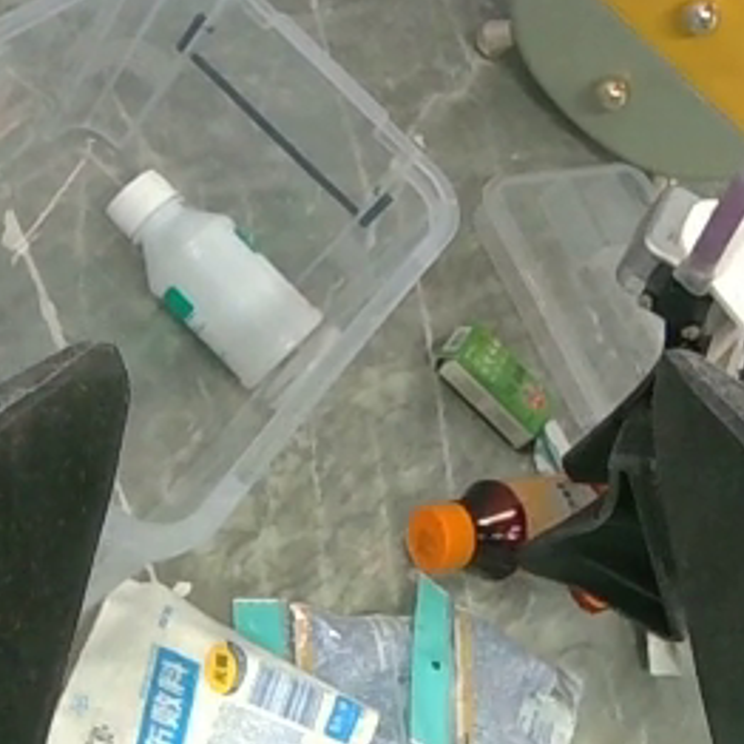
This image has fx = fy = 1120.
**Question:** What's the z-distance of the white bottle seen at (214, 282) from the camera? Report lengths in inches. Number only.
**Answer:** 18

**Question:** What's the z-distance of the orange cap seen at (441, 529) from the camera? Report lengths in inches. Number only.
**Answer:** 19

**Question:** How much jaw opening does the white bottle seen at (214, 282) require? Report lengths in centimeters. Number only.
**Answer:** 4

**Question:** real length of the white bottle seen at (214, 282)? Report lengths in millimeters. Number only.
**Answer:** 101

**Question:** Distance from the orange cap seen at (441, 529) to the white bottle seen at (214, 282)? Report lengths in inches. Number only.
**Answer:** 6

